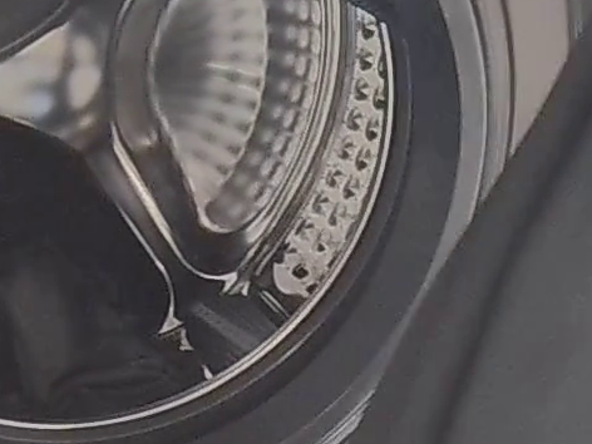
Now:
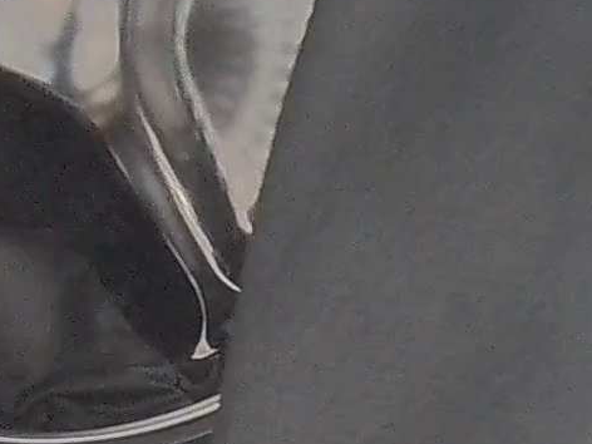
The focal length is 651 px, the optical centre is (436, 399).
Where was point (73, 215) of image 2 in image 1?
[65, 226]
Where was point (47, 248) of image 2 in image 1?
[52, 264]
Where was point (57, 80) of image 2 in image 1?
[44, 116]
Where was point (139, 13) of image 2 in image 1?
[113, 60]
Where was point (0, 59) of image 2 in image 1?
out of view
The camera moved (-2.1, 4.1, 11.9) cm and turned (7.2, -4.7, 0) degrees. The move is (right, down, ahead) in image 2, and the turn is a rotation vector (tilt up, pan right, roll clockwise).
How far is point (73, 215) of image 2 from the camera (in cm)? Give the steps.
Same point in image 1: (65, 226)
Lens distortion: too large to triangulate
Depth ≈ 36.8 cm
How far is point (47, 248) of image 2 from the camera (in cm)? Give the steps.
Same point in image 1: (52, 264)
Lens distortion: too large to triangulate
Depth ≈ 31.7 cm
